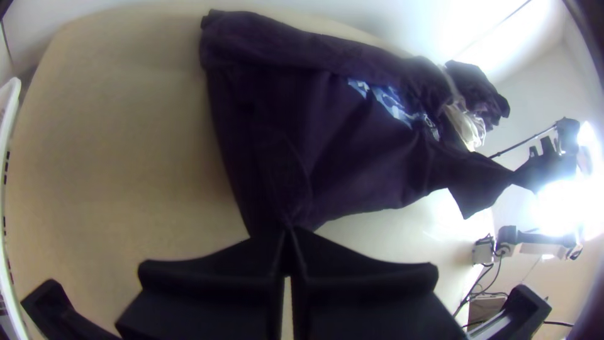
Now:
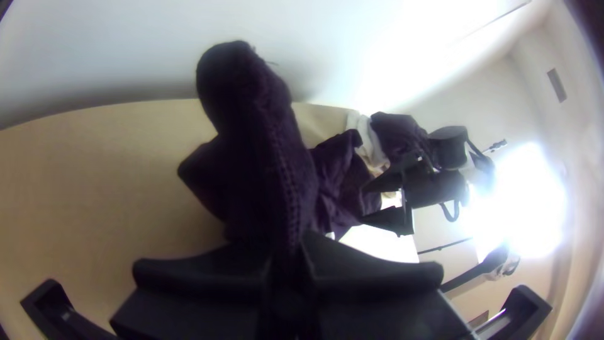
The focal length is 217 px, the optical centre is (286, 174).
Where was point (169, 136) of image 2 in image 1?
[292, 24]
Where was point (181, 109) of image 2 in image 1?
[298, 15]
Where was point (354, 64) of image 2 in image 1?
[427, 25]
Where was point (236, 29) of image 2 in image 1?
out of view
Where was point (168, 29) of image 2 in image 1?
out of view
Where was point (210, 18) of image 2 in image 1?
out of view
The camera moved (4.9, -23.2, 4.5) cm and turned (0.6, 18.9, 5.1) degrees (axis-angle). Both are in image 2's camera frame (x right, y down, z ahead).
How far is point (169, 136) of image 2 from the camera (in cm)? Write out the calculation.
Same point in image 1: (292, 24)
Lens distortion: too large to triangulate
Depth ~ 29.8 cm
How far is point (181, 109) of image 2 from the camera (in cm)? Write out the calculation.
Same point in image 1: (298, 15)
Lens distortion: too large to triangulate
Depth ~ 32.7 cm
